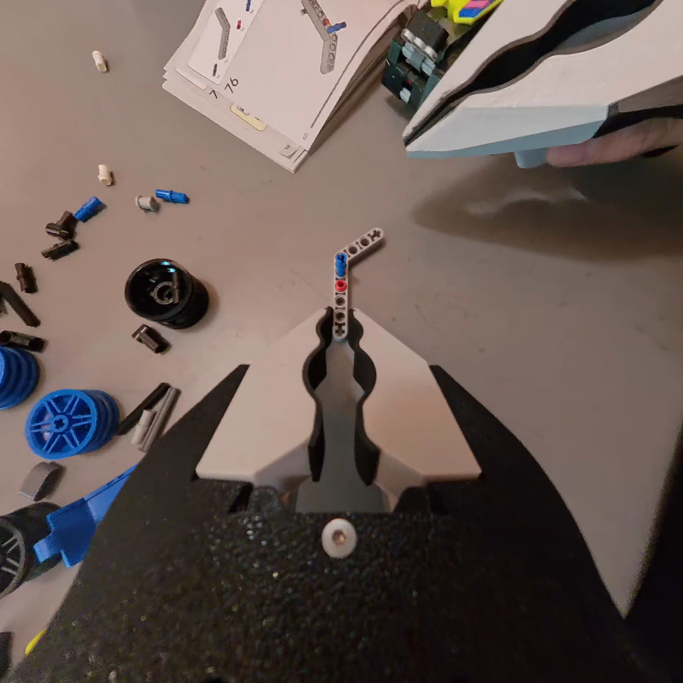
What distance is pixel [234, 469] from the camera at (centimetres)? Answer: The estimated depth of pixel [234, 469] from the camera is 6.5 centimetres.
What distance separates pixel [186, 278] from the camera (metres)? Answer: Pixel [186, 278] is at a depth of 0.136 metres.
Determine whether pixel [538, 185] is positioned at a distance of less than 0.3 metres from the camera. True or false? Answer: True.
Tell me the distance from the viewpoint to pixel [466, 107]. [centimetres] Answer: The z-distance from the camera to pixel [466, 107] is 10.3 centimetres.
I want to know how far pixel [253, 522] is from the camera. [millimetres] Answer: The distance from the camera to pixel [253, 522] is 52 millimetres.
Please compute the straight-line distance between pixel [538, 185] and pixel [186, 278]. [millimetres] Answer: The estimated distance from pixel [186, 278] to pixel [538, 185] is 205 millimetres.
